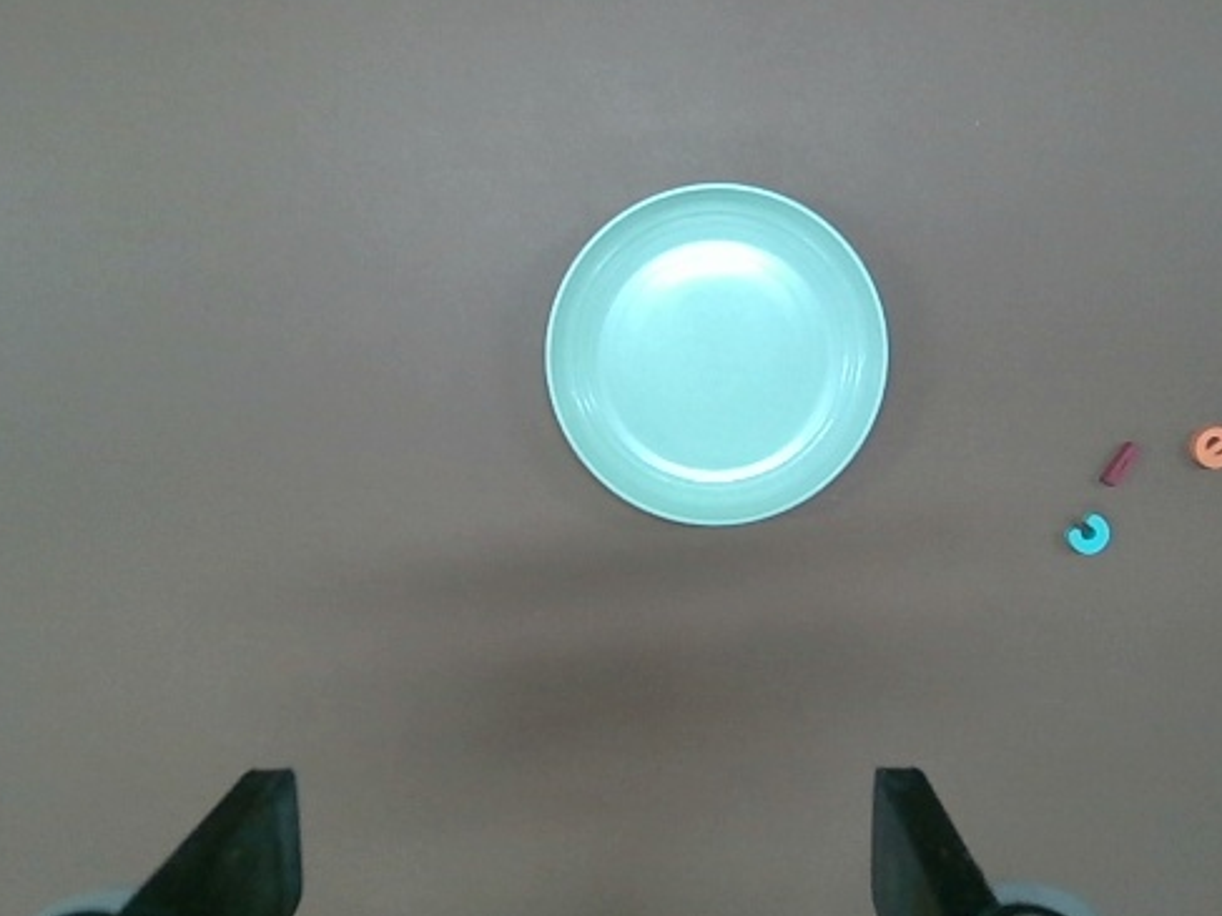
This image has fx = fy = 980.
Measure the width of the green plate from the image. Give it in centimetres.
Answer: roughly 19.6 centimeters
